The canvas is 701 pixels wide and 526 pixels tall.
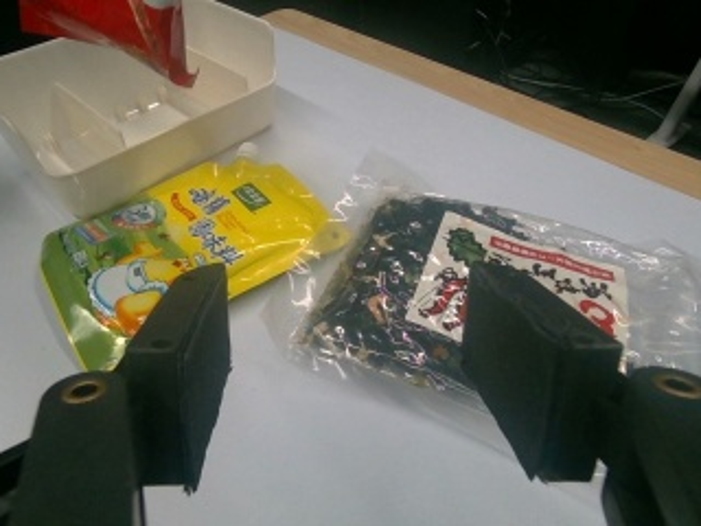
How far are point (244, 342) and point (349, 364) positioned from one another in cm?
7.1

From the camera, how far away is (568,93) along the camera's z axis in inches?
72.41

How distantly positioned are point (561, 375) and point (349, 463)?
0.206 metres

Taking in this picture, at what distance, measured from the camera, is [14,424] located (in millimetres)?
257

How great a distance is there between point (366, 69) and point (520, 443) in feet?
1.773

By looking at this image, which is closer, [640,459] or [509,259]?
[640,459]

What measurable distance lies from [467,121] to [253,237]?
0.265 m

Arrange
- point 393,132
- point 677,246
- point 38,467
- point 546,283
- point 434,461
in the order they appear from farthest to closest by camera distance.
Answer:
point 393,132, point 677,246, point 546,283, point 434,461, point 38,467

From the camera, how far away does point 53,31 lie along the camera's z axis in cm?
31.6

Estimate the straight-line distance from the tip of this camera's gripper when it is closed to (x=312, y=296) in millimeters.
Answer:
212

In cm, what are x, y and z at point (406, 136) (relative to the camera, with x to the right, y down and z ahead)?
(5.2, -12.1, 46.2)

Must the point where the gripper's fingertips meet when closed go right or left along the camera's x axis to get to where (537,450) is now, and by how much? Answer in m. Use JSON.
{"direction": "right", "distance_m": 0.030}

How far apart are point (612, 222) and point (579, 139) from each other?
0.147m

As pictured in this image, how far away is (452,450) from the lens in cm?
26.1

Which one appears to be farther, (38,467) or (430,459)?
(430,459)

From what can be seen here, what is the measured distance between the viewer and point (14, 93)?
38.6cm

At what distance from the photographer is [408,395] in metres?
0.281

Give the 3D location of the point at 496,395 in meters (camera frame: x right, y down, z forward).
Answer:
(0.026, 0.024, 0.087)

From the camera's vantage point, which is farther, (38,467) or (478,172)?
(478,172)

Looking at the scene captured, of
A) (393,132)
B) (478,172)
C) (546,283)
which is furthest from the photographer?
(393,132)

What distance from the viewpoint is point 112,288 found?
11.80 inches

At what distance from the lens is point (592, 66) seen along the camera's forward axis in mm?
1753

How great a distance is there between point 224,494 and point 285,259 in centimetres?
15.3

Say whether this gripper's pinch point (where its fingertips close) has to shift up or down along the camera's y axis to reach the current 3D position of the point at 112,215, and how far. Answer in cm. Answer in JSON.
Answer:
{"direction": "up", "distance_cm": 4.3}

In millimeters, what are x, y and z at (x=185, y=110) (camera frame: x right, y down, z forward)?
(-173, -159, 483)

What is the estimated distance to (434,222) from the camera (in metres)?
0.338

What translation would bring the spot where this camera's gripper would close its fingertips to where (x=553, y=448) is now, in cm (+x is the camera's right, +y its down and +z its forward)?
(3.2, 2.1, -3.9)
